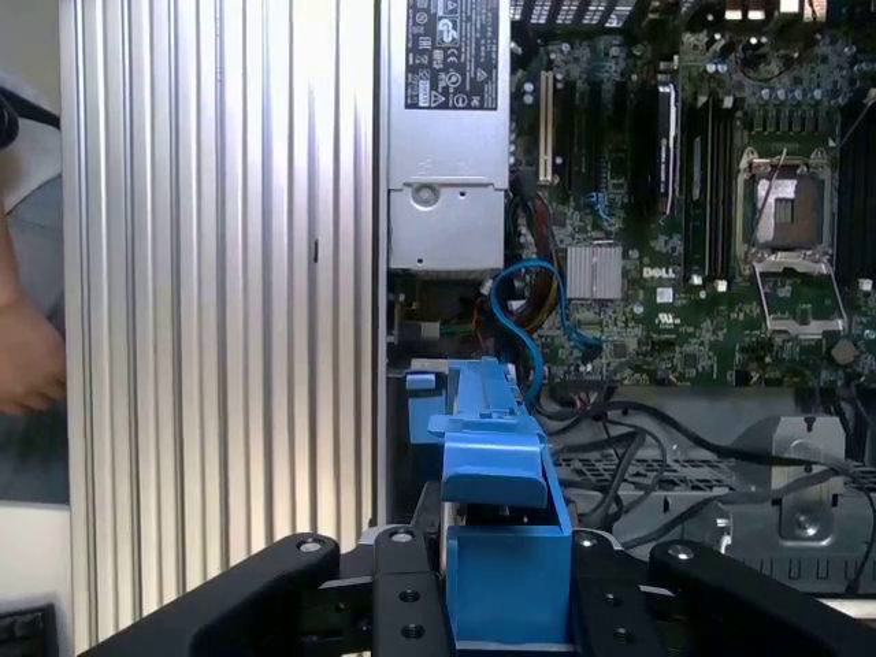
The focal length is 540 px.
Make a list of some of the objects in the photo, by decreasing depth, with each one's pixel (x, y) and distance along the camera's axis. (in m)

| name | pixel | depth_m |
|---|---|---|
| black cable | [611, 442] | 0.446 |
| black cable | [620, 405] | 0.442 |
| black cable | [854, 451] | 0.436 |
| black cable | [561, 414] | 0.434 |
| green motherboard | [735, 278] | 0.429 |
| CPU socket | [784, 229] | 0.428 |
| blue cable | [597, 200] | 0.424 |
| blue cable | [530, 397] | 0.348 |
| black cable | [810, 481] | 0.326 |

